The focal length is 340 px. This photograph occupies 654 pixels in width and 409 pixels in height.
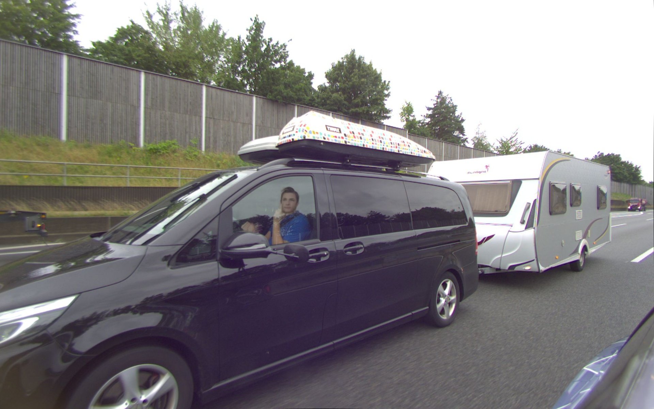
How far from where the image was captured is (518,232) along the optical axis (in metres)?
5.94

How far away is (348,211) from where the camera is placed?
3.43 metres

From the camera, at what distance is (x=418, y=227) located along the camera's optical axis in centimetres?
378

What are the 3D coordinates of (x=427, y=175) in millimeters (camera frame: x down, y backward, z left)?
(-302, -4197, -1300)

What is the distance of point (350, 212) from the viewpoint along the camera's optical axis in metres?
3.41

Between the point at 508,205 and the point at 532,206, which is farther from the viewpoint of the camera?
the point at 508,205

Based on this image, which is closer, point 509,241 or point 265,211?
point 265,211

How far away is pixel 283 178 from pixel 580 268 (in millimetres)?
7836

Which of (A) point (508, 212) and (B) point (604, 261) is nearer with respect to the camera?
(A) point (508, 212)

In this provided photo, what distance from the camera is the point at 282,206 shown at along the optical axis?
9.58ft

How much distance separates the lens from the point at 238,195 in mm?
3988

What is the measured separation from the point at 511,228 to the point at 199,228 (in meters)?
5.38

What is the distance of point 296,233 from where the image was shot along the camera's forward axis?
406cm

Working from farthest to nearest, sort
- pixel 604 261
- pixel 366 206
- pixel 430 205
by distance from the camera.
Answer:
pixel 604 261 > pixel 430 205 > pixel 366 206

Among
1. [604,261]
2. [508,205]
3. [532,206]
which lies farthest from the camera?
[604,261]

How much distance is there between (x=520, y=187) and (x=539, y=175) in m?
0.36

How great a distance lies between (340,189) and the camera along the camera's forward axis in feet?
11.4

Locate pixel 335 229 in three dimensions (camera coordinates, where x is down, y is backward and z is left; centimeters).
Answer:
(27, -336, -12)

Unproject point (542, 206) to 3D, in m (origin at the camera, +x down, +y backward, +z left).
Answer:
(0.10, -5.77, -3.76)

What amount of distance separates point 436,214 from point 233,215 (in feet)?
7.48

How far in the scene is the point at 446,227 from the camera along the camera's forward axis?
167 inches

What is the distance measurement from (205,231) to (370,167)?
5.60ft

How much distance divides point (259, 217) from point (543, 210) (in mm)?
5191
